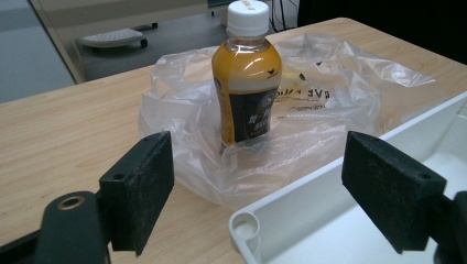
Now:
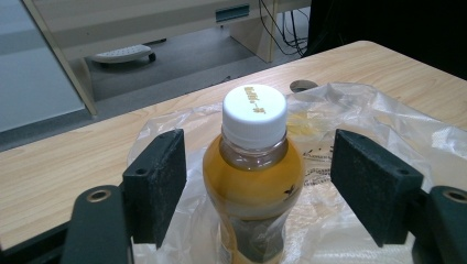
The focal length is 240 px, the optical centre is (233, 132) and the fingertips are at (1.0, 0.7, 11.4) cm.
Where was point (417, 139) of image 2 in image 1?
[373, 75]
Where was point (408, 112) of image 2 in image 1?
[367, 56]
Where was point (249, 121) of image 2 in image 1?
[245, 13]
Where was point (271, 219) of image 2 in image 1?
[259, 95]
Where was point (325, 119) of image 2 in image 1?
[303, 62]
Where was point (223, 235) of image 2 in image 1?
[223, 132]
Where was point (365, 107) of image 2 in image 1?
[333, 53]
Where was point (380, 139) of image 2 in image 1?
[346, 81]
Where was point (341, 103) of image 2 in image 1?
[315, 49]
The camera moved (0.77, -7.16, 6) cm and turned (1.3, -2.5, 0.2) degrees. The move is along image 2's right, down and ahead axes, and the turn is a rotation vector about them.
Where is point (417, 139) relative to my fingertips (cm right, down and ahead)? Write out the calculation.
Match in image 1: (373, 75)
Lens distortion: small
Corrected for the turn = (373, 75) rotated by (-1.3, 2.5, -0.2) degrees = (386, 79)
Disparity in y = 79 - 139 = -60 px
Pixels from centre = 79 - 132 = -53 px
Depth = (focal length × move down - pixels from centre × move ahead) / disparity = (240 × (-7.16) - (-53) × 6) / (-60) = (-1718.4 - (-318)) / (-60) = -1400.4 / (-60) = 23.3 cm
Right of the camera ≈ 18.1 cm
Down from the camera ≈ 0.7 cm
From the fingertips = (right, down, depth) - fingertips = (18.1, 0.7, 23.3) - (1.0, 0.7, 11.4) = (17.1, 0.0, 11.9) cm
If I closed now, would that point be between the fingertips? no
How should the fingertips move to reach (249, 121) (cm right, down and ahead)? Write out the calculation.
Match in image 1: (245, 13)
Lens distortion: small
Corrected for the turn = (245, 13) rotated by (-1.3, 2.5, -0.2) degrees = (255, 19)
Disparity in y = 19 - 121 = -102 px
Pixels from centre = 19 - 132 = -113 px
Depth = (focal length × move down - pixels from centre × move ahead) / disparity = (240 × (-7.16) - (-113) × 6) / (-102) = (-1718.4 - (-678)) / (-102) = -1040.4 / (-102) = 10.2 cm
Right of the camera = (x - centre x) × depth / focal length = (249 - 233) × 10.2 / 240 = 0.7 cm
Down from the camera = (y - centre y) × depth / focal length = (121 - 132) × 10.2 / 240 = -0.5 cm
From the fingertips = (right, down, depth) - fingertips = (0.7, -0.5, 10.2) - (1.0, 0.7, 11.4) = (-0.3, -1.2, -1.2) cm
If I closed now, would that point be between the fingertips? maybe
